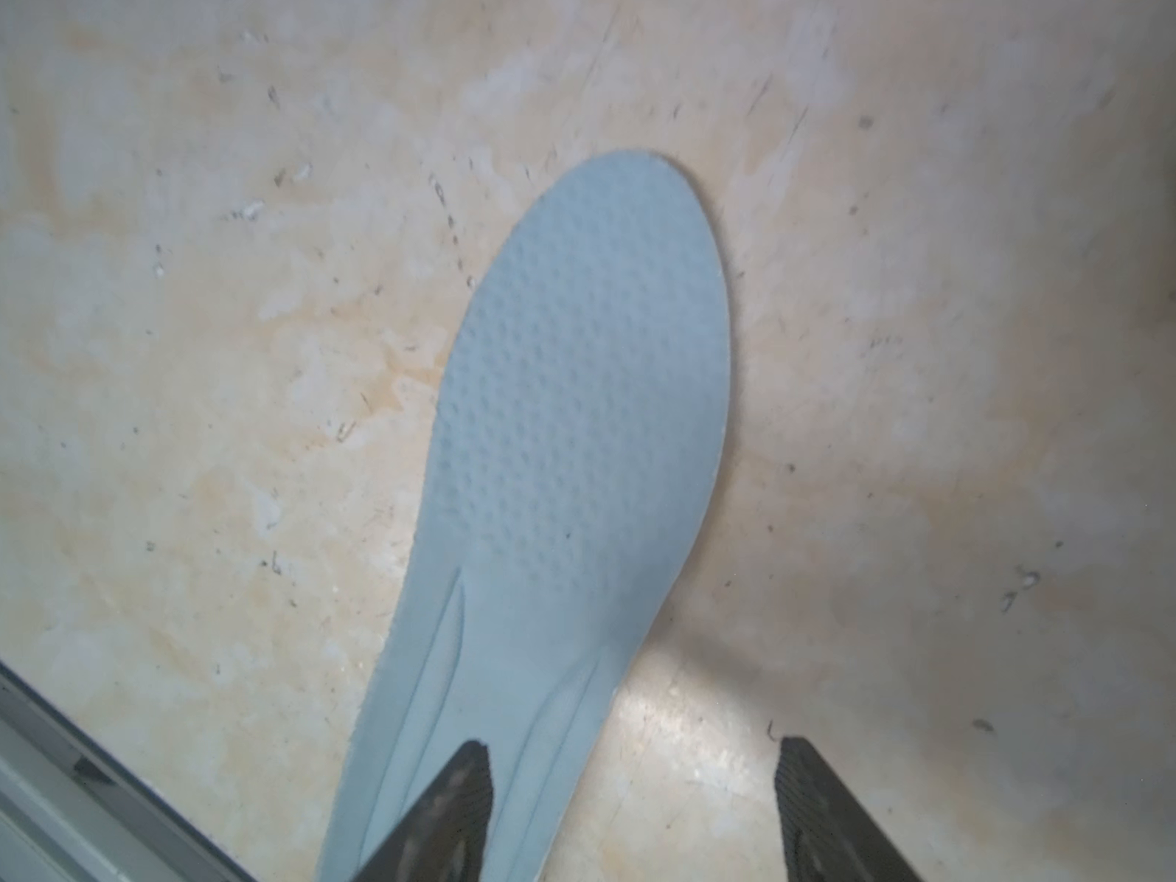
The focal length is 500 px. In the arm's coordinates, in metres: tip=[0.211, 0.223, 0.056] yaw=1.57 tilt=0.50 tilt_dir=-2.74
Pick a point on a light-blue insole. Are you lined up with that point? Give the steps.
Light-blue insole: pixel (582, 397)
Spot straight below the gripper: (673, 661)
Offset right in the picture ≈ -0.026 m
Offset up in the picture ≈ 0.067 m
Picture right, in the arm's axes = (cos(yaw), sin(yaw)) = (cos(1.57), sin(1.57)) = (0.001, 1.000)
Picture up, in the arm's axes = (-sin(yaw), cos(yaw)) = (-1.000, 0.001)
Move = offset right · picture right + offset up · picture up = -0.026 · (0.001, 1.000) + 0.067 · (-1.000, 0.001) = (-0.067, -0.026) m
Goal = tip + move = (0.211, 0.223) + (-0.067, -0.026) = (0.144, 0.197) m
Distance to move = √((-0.067)² + (-0.026)²) = 0.072 m
Lined up (within 0.02 m)? 0.072 ≥ 0.02, so no
